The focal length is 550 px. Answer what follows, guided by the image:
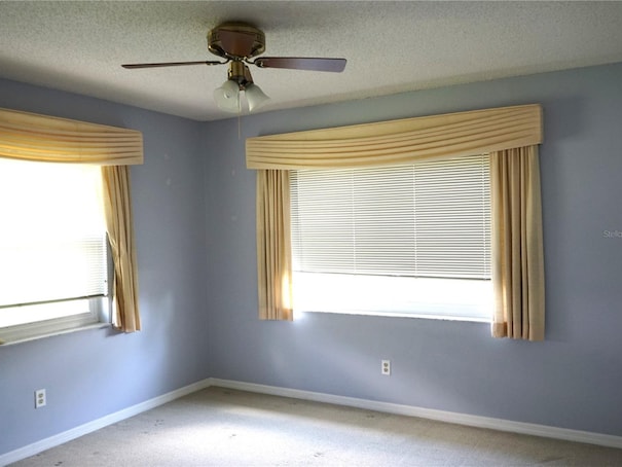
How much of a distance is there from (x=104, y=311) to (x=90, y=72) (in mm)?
1779

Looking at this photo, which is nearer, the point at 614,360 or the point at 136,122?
the point at 614,360

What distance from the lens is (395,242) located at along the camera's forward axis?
427 centimetres

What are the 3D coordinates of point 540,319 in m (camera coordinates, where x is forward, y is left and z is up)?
(3.65, -1.51, -0.57)

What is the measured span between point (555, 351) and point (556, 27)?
2.06 m

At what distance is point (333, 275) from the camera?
459cm

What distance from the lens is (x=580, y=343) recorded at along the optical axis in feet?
11.8

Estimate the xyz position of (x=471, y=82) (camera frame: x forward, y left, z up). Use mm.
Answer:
(3936, -1142, 1072)

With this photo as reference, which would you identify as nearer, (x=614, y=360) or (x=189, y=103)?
(x=614, y=360)

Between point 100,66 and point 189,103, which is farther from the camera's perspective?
point 189,103

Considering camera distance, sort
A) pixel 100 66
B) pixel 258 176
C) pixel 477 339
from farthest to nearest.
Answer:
pixel 258 176 > pixel 477 339 > pixel 100 66

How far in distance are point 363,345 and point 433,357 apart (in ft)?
1.87

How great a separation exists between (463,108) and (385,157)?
2.16 ft

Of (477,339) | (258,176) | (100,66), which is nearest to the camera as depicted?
(100,66)

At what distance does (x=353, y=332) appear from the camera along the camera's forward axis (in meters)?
4.43

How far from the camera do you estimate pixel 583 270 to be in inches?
141

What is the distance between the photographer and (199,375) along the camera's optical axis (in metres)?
5.07

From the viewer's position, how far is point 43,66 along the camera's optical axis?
10.9ft

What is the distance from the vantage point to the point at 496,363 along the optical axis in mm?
3881

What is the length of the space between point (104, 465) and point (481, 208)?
3013 mm

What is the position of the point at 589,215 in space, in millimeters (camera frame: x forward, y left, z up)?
(3558, -1794, 116)

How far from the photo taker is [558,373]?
3.68 metres

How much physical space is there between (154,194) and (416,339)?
2.42 m
